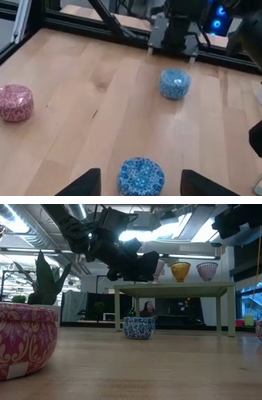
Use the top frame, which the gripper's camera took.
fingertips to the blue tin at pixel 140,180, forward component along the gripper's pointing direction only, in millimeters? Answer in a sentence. The fingertips would draw level with the blue tin at pixel 140,180 after a forward move of 206 millimeters.
